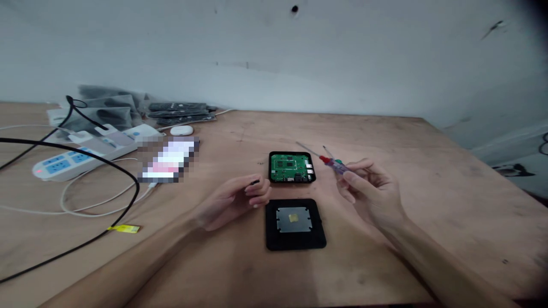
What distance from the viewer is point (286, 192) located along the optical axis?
30.1 centimetres

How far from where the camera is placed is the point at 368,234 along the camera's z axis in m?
0.252

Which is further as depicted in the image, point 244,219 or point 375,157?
point 375,157

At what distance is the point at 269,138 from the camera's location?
0.417 metres

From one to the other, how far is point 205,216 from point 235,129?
33.0 cm

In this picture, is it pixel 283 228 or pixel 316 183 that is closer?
pixel 283 228

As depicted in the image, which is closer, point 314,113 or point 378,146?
point 378,146

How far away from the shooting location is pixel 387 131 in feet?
1.584

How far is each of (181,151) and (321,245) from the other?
1.391 feet

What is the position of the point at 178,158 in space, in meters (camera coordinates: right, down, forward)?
(-0.254, 0.012, 0.360)

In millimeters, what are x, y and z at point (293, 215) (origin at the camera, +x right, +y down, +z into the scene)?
(38, 155, 259)

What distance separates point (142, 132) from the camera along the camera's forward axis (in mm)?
373

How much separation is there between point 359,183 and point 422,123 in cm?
62.8

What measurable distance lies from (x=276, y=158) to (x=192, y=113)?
325 mm

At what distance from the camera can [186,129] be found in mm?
400

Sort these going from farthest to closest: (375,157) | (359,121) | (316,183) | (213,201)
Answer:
(359,121)
(375,157)
(316,183)
(213,201)

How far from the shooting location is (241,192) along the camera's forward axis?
23.7 centimetres

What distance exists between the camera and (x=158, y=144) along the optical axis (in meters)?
0.330

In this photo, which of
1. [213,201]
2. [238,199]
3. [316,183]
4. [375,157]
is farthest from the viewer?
[375,157]

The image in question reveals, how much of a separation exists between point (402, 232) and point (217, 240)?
288 millimetres

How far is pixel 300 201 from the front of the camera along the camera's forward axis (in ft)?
0.937

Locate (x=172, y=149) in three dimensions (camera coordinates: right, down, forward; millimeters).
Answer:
(-266, -21, 354)

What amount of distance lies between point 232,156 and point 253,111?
0.877 ft
